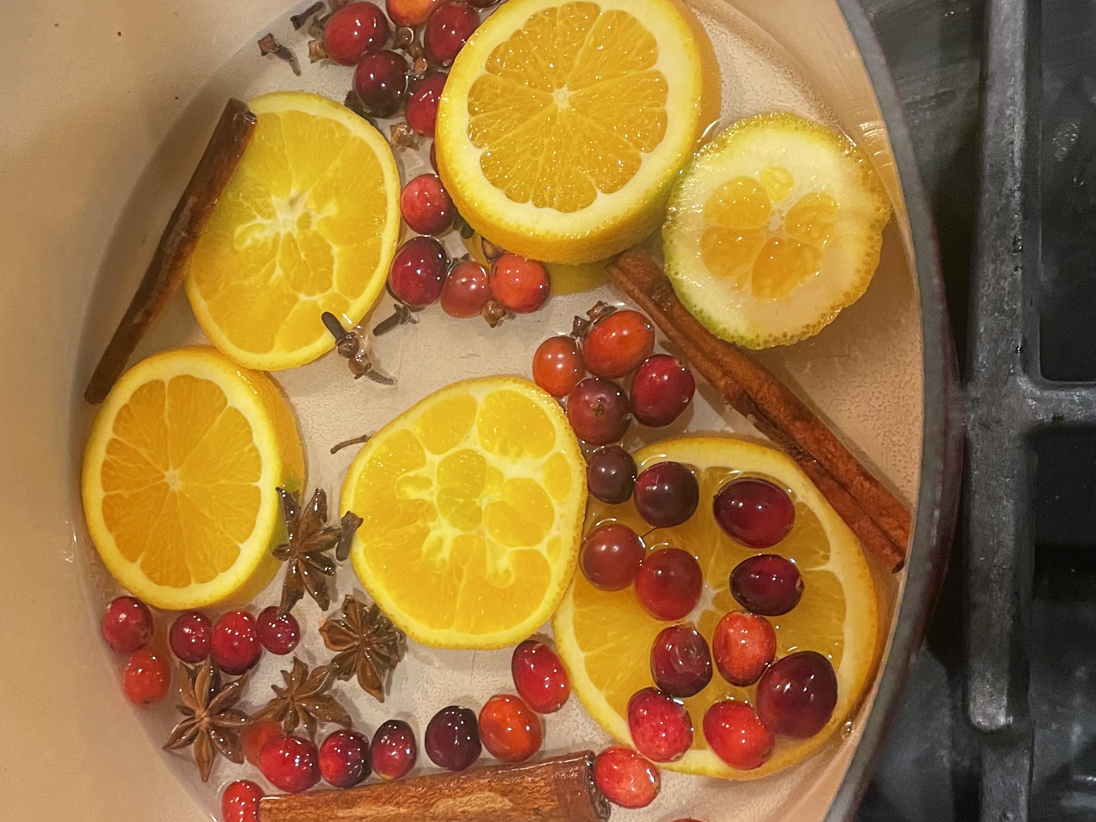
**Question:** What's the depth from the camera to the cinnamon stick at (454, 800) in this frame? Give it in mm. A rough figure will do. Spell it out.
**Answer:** Three hundred fifteen millimetres.

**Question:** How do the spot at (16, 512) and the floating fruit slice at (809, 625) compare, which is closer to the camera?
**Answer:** The floating fruit slice at (809, 625).

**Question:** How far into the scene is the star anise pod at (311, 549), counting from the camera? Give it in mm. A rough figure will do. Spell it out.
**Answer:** Three hundred thirty-one millimetres.

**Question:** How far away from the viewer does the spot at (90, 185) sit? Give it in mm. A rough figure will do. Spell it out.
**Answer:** Three hundred forty-seven millimetres.

